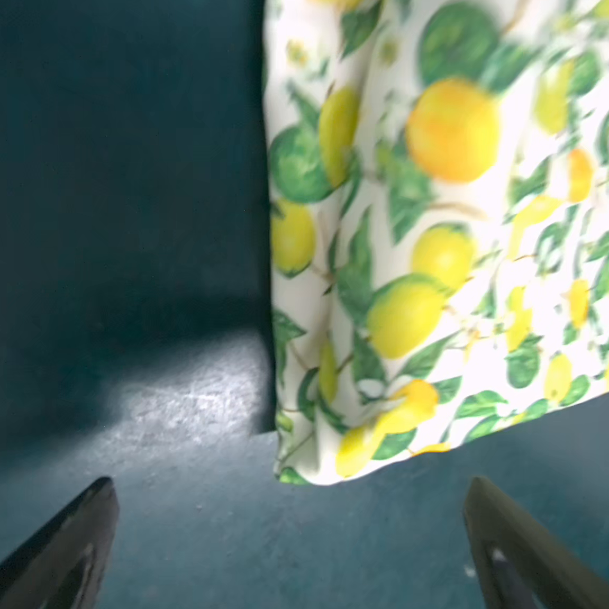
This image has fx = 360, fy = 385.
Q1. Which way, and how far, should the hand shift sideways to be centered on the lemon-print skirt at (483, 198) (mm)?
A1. right: 49 mm

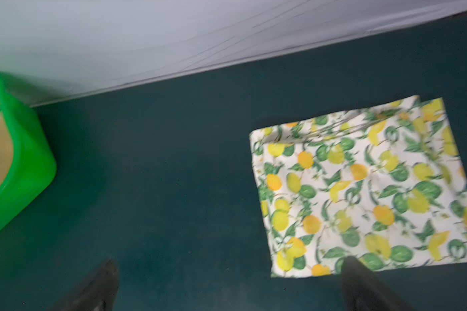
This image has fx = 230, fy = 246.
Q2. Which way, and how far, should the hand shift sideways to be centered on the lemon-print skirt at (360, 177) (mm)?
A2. right: 186 mm

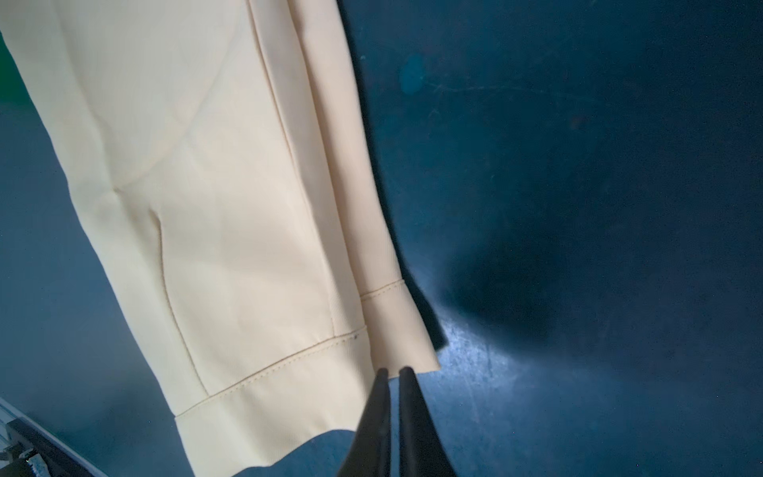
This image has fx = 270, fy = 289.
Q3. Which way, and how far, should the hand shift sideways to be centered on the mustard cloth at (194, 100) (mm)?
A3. left: 108 mm

